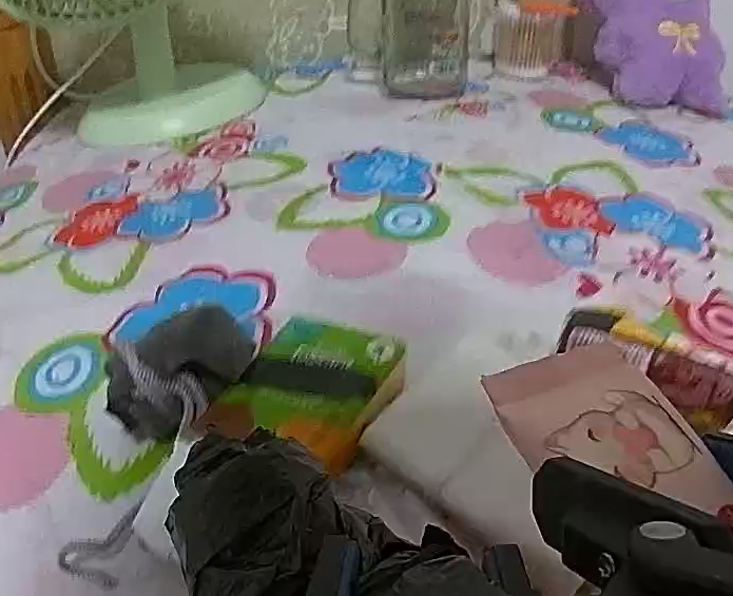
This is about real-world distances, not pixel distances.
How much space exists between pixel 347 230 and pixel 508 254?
90 mm

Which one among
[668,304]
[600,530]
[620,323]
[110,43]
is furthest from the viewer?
[110,43]

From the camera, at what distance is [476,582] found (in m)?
0.09

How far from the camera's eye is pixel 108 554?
0.658 feet

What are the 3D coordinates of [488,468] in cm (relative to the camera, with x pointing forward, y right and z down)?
(19.7, 3.8, 5.4)

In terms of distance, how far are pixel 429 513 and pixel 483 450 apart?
0.092 feet

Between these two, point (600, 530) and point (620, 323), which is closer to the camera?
point (600, 530)

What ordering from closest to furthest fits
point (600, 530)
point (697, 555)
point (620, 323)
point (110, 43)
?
point (697, 555) → point (600, 530) → point (620, 323) → point (110, 43)

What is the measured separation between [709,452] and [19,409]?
0.884 feet

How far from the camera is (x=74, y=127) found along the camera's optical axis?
56.4 centimetres

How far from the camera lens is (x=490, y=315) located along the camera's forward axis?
296mm

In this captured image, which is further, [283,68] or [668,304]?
[283,68]

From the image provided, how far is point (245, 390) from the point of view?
0.753ft

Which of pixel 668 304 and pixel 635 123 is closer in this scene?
pixel 668 304

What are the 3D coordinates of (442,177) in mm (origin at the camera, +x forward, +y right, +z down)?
(416, 48, -79)

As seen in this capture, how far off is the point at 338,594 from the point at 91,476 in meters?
0.17

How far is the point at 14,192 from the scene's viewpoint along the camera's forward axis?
45.5cm

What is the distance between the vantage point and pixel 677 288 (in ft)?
1.02

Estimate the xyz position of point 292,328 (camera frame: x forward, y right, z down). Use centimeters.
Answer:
(26.0, -3.0, 1.2)

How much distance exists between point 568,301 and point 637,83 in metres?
0.34

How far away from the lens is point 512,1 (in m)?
0.57

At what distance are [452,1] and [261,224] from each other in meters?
0.27

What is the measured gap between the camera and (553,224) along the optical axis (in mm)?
364
